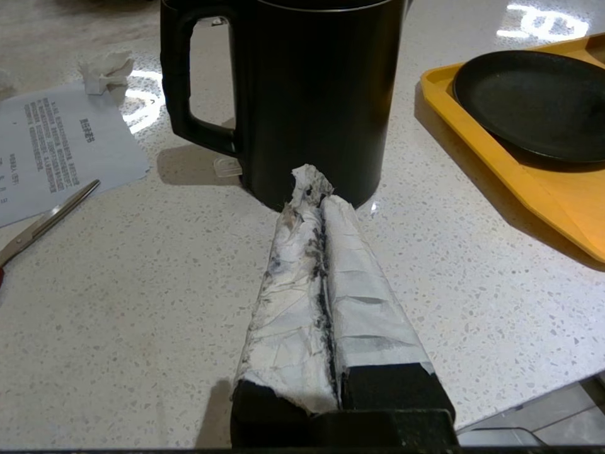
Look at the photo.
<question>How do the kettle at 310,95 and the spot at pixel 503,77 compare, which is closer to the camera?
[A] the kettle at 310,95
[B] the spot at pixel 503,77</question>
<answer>A</answer>
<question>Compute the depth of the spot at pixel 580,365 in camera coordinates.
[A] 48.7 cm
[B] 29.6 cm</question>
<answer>B</answer>
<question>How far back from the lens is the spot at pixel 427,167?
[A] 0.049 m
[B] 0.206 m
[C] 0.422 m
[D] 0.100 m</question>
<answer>C</answer>
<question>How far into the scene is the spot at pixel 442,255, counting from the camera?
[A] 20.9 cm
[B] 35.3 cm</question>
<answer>B</answer>
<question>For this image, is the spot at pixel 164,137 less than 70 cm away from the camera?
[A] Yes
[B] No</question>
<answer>A</answer>
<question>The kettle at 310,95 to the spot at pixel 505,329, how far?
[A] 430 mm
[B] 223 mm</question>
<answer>B</answer>
